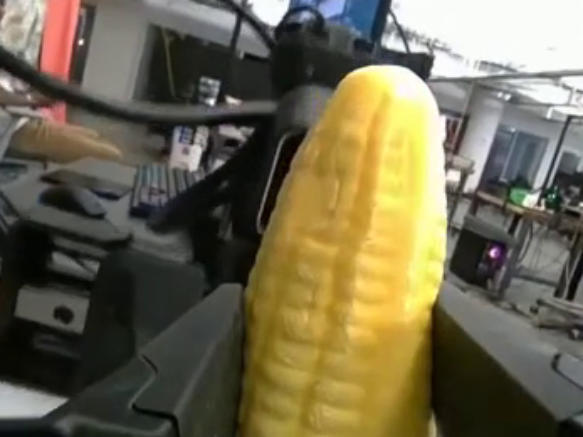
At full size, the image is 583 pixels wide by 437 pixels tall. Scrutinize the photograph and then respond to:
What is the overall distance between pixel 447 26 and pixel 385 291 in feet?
17.848

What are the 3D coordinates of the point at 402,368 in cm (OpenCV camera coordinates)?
(1.8, 2.5, 9.1)

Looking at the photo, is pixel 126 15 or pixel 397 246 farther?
pixel 126 15

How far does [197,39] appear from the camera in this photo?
5061mm

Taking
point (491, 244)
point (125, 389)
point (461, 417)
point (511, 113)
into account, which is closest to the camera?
point (125, 389)

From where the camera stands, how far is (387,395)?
0.293 ft

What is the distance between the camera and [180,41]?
199.08 inches

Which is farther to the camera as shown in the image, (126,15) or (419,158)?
(126,15)

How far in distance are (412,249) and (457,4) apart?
535.3cm

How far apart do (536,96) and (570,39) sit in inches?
24.01

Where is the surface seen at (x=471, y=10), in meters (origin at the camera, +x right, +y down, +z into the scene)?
(1.615, -1.868, 4.912)

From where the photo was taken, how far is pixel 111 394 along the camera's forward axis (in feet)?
0.207

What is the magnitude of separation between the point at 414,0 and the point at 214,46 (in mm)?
1847

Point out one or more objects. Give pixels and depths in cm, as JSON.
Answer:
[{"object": "cob", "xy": [341, 298], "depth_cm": 8.9}]

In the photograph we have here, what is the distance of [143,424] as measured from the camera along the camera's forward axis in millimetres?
56

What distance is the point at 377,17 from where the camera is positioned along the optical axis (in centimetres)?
79.1

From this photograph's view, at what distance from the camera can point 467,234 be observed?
15.985 ft

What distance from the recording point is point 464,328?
0.277ft
